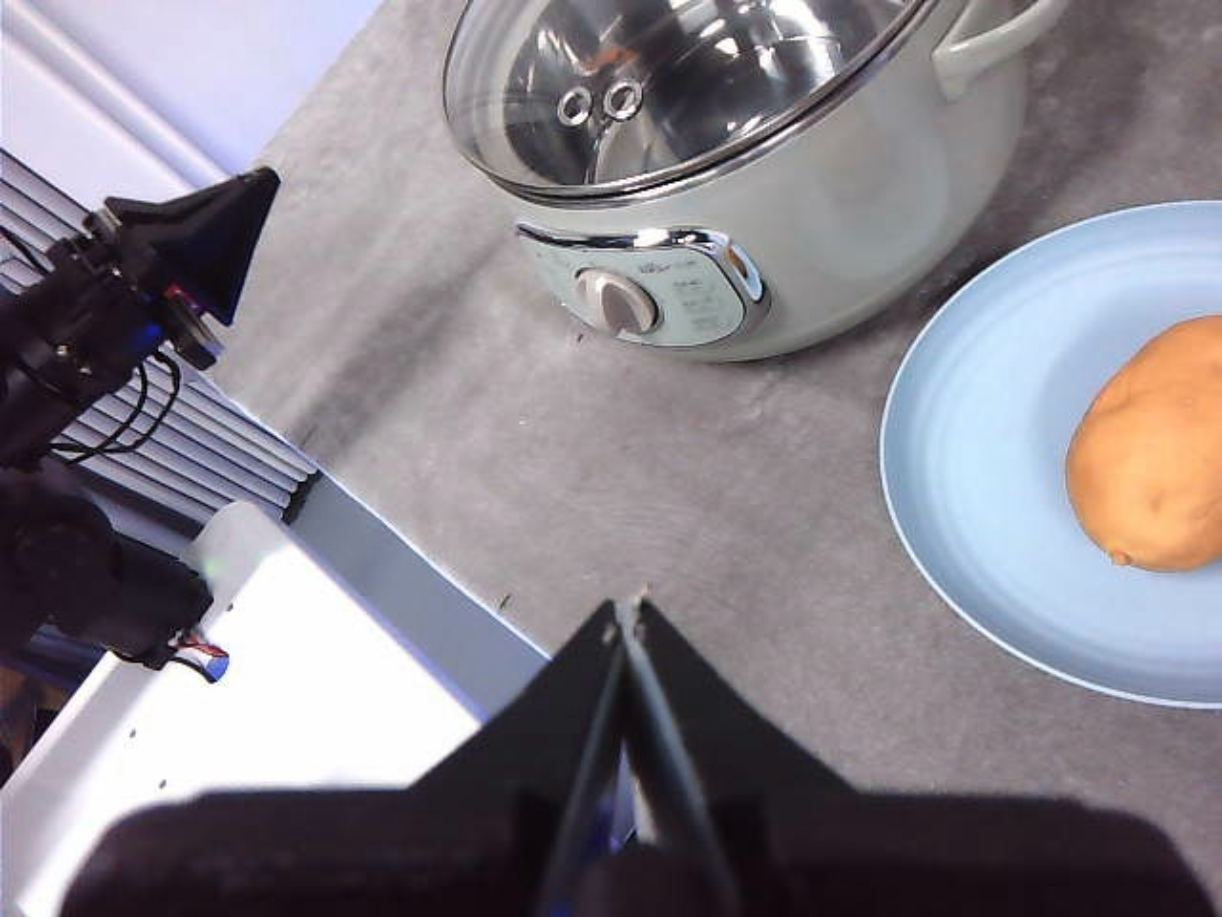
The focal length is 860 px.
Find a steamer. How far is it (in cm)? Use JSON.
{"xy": [764, 211], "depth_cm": 32.7}
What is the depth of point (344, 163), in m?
0.716
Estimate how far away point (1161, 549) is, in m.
0.279
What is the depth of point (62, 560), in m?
0.441
